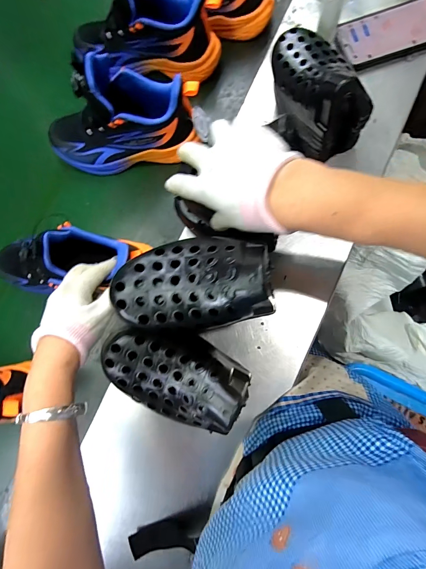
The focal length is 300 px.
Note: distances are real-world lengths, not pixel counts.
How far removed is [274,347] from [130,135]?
37.0cm

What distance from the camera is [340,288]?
56.7cm

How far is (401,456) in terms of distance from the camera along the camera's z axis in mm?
212

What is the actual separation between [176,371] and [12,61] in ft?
3.485

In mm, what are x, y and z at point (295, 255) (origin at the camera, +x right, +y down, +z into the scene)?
(118, -41, 425)

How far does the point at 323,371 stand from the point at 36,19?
3.827 feet

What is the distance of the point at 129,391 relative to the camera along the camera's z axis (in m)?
0.284

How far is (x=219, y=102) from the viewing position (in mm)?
514

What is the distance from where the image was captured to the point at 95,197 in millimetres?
505

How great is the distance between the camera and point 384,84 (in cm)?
45.6

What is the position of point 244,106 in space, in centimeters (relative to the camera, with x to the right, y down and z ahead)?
(5.1, -28.6, 47.6)

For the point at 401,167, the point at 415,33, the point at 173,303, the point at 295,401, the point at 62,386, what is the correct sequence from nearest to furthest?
the point at 173,303 → the point at 62,386 → the point at 295,401 → the point at 415,33 → the point at 401,167

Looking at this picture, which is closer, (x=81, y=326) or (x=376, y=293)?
(x=81, y=326)

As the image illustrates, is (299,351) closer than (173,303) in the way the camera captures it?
No

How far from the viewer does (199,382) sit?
26.4cm

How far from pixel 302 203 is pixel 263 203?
3.0 centimetres

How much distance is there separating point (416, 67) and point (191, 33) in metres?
0.347

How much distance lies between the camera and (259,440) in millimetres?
373

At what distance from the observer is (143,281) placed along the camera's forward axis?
0.839 feet

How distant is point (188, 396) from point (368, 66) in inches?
21.61

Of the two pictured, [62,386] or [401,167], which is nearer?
[62,386]

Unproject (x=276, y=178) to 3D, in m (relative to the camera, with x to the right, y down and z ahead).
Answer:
(0.050, -0.083, 0.231)

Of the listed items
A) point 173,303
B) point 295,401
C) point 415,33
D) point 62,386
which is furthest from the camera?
point 415,33
